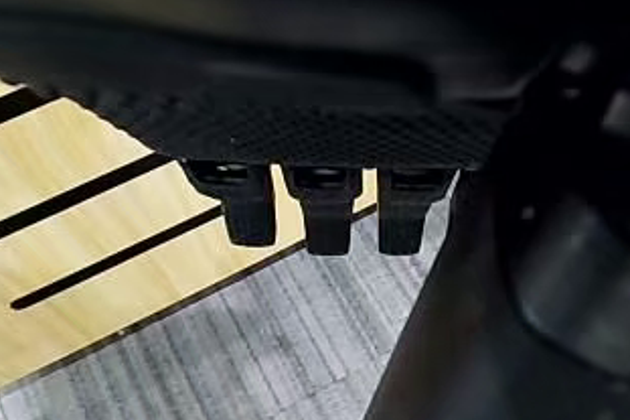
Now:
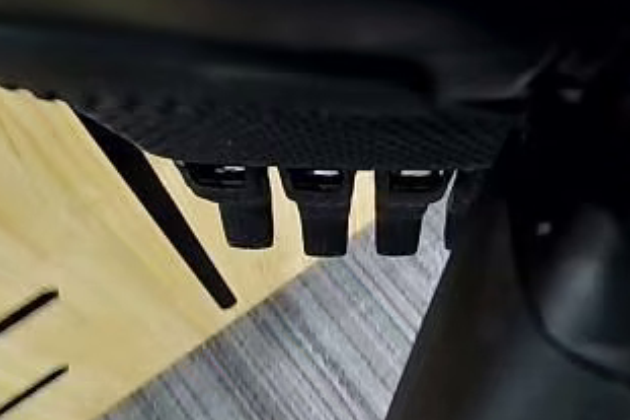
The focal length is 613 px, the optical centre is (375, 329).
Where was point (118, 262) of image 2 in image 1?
hidden
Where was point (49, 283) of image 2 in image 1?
hidden
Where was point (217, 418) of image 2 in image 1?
[317, 311]
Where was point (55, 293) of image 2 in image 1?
hidden
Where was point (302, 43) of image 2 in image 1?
on the gripper
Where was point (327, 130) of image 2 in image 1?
on the gripper
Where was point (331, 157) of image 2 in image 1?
on the gripper
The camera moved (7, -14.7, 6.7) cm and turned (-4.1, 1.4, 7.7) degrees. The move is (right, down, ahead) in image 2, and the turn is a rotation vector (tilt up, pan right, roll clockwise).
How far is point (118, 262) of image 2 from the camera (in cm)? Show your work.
In image 1: hidden, so can't triangulate
Depth by eye ≈ 37.2 cm
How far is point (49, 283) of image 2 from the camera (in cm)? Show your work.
In image 1: hidden, so can't triangulate
Depth by eye ≈ 34.7 cm
